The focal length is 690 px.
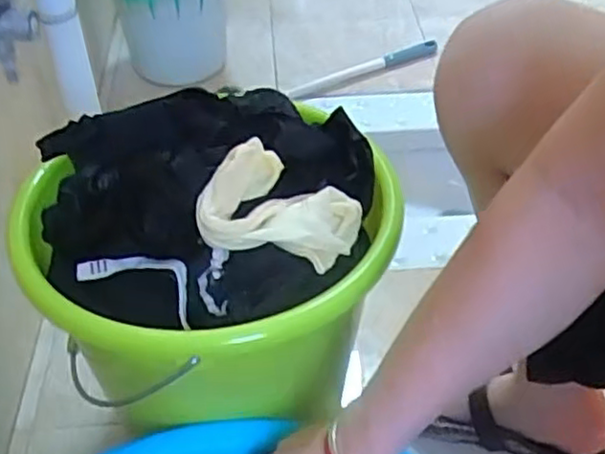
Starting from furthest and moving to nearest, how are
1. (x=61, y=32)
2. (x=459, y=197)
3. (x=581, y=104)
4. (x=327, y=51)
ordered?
1. (x=327, y=51)
2. (x=459, y=197)
3. (x=61, y=32)
4. (x=581, y=104)

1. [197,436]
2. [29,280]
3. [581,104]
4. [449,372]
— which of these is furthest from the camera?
[197,436]

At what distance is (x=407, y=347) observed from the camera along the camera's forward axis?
440mm

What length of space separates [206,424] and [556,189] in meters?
0.350

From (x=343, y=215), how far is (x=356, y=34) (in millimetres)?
991

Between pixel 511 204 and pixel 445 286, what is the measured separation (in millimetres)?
67

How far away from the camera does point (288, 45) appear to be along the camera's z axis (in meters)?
1.390

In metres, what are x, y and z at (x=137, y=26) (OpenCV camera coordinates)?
(-0.310, -0.377, 1.289)

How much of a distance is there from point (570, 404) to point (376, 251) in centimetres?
30.1

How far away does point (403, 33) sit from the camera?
1483mm

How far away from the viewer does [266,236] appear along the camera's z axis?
1.663 ft

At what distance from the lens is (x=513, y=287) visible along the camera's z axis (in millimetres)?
375

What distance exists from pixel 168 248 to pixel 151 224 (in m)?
0.023

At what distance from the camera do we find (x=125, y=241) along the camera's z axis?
21.00 inches

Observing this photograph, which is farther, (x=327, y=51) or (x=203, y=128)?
(x=327, y=51)

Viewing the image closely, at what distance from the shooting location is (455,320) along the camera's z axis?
40.1 centimetres

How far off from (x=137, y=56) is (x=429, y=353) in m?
1.149

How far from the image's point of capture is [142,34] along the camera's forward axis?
1323 millimetres

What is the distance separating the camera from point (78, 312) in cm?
48.9

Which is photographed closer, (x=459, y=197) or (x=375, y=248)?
(x=375, y=248)

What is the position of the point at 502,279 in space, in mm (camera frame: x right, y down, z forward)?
(109, 29, 379)

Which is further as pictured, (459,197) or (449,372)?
(459,197)

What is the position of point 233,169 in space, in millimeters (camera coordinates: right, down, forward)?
(-51, -43, 508)
